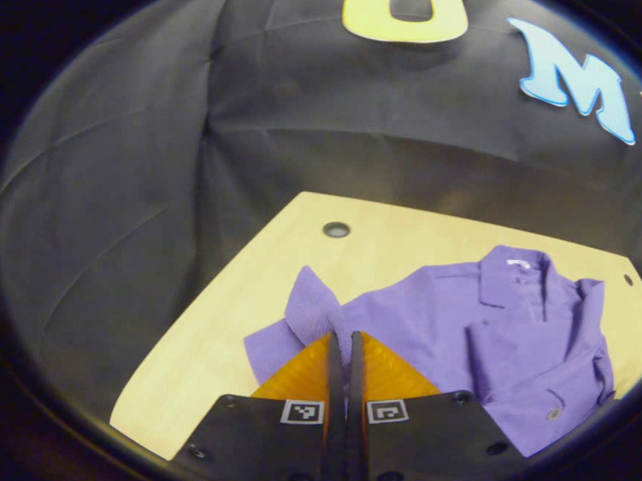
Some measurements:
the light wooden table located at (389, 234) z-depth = 17.0 in
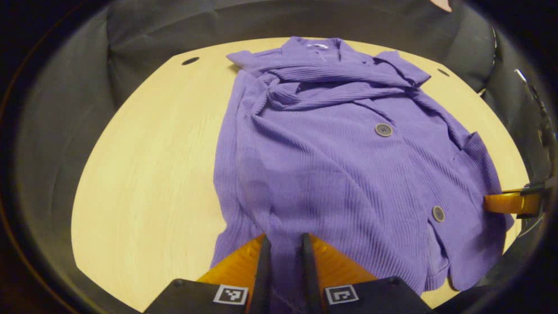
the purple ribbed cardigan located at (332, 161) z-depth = 6.5 in
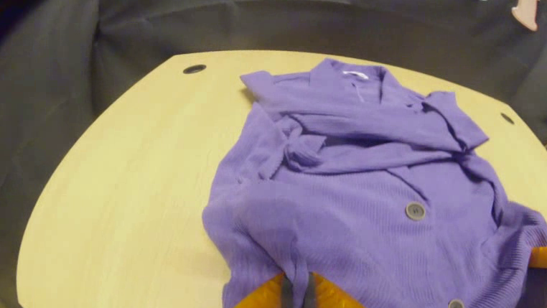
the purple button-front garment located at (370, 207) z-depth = 7.8 in
